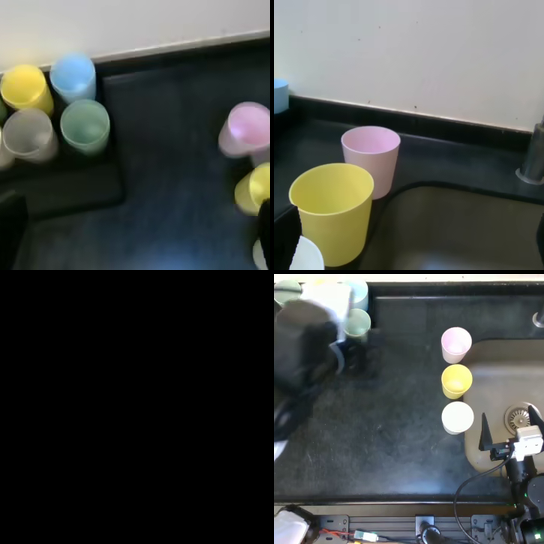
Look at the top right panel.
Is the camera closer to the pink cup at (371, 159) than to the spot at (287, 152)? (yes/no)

Yes

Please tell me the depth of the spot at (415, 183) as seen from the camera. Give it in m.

0.375 m

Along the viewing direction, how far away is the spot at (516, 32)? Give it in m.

0.422 m

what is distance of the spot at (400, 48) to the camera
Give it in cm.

47.2 cm

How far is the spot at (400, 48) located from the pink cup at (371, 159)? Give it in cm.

26.2 cm

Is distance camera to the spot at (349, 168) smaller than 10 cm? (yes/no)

No

